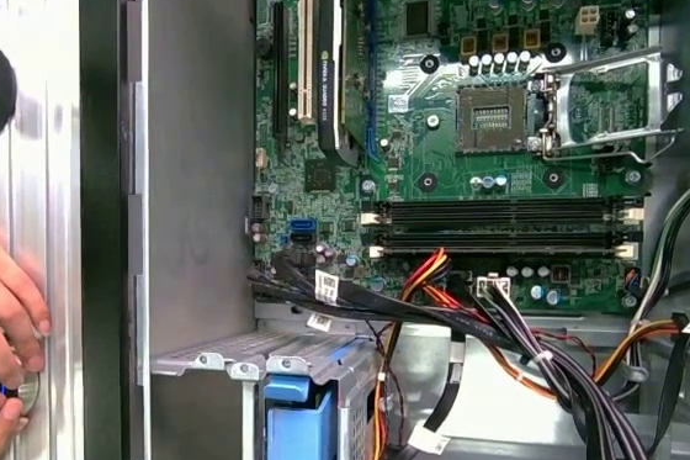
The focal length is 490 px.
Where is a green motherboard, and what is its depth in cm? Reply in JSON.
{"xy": [426, 160], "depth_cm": 31.1}
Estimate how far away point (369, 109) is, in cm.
30.5
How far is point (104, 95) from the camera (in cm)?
18.8
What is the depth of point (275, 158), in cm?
33.6
